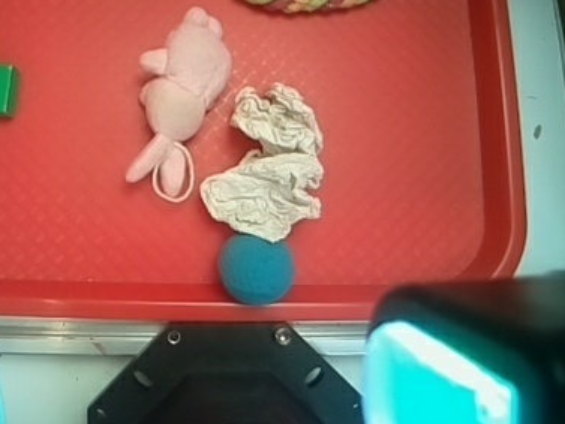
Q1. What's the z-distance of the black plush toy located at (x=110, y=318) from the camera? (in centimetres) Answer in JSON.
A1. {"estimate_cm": null}

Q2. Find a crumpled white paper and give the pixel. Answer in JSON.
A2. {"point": [269, 168]}

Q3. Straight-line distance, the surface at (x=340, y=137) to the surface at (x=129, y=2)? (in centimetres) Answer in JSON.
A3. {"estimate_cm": 15}

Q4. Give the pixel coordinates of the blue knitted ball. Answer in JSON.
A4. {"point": [255, 270]}

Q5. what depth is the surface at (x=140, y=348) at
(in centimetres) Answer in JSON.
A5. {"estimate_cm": 28}

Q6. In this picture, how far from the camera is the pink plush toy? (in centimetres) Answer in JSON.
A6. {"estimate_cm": 26}

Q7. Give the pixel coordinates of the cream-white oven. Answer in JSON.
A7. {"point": null}

